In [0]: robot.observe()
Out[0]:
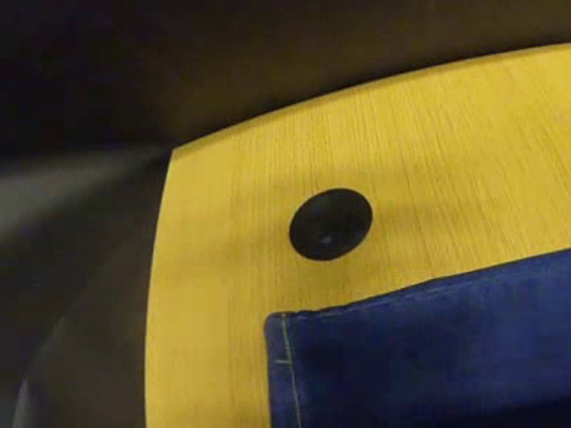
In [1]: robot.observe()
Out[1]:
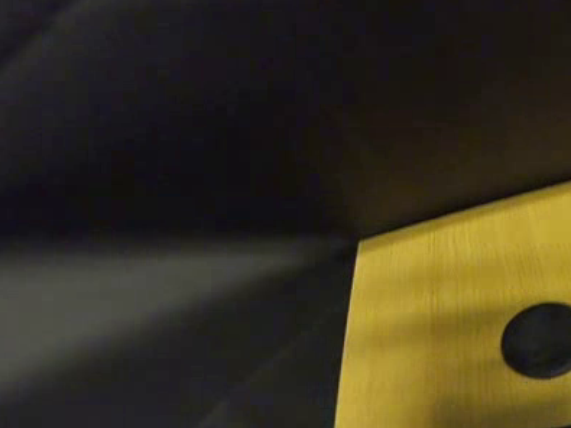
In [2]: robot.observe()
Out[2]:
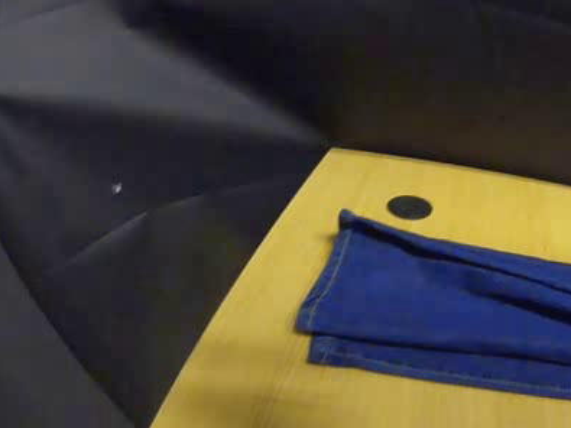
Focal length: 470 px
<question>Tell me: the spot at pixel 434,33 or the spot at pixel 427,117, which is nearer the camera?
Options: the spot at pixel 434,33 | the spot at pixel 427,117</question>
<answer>the spot at pixel 434,33</answer>
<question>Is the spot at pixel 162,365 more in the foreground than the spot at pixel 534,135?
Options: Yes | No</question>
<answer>No</answer>
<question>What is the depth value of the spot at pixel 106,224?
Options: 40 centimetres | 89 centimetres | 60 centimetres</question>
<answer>60 centimetres</answer>
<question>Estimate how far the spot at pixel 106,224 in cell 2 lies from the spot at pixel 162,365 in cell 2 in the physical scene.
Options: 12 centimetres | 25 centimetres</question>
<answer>25 centimetres</answer>
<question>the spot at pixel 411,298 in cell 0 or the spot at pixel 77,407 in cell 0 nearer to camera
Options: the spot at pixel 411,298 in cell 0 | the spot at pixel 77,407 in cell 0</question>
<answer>the spot at pixel 411,298 in cell 0</answer>
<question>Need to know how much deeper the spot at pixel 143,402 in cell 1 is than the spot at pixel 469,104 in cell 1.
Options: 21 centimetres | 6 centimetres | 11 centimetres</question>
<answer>11 centimetres</answer>
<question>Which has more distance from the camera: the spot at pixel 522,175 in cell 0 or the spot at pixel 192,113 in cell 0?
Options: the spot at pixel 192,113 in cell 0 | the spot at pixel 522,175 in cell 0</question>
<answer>the spot at pixel 192,113 in cell 0</answer>
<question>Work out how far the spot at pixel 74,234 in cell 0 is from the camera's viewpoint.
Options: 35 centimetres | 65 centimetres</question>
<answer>35 centimetres</answer>
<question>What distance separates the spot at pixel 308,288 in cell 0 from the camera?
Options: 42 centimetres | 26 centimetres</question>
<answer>26 centimetres</answer>
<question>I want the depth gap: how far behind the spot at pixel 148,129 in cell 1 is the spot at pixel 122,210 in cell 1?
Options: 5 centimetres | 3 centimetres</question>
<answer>5 centimetres</answer>
